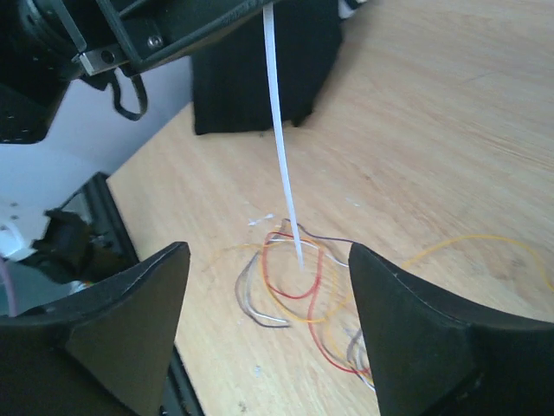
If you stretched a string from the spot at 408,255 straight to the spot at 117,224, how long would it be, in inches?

20.5 inches.

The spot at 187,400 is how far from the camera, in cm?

40.3 centimetres.

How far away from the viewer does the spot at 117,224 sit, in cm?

63.9 centimetres.

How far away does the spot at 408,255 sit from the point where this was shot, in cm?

37.3 centimetres.

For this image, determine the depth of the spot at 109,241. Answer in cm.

61.7 centimetres.

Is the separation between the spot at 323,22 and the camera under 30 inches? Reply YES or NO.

YES.

